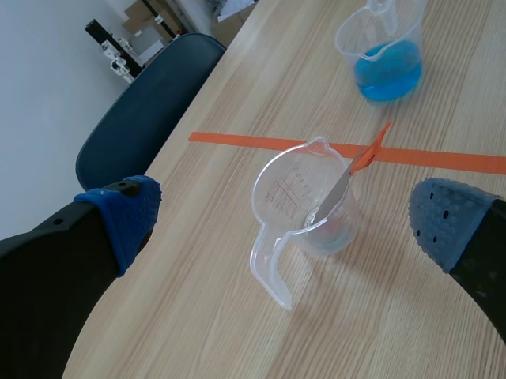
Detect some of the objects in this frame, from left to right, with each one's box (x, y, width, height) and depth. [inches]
- dark blue chair: [76, 34, 149, 156]; 25.2 in
- cardboard box: [123, 0, 59, 42]; 82.7 in
- orange tape strip: [188, 132, 318, 42]; 11.6 in
- cardboard box: [211, 3, 45, 44]; 85.7 in
- clear plastic measuring cup: [250, 137, 107, 172]; 13.0 in
- clear plastic measuring cup: [334, 0, 91, 101]; 15.7 in

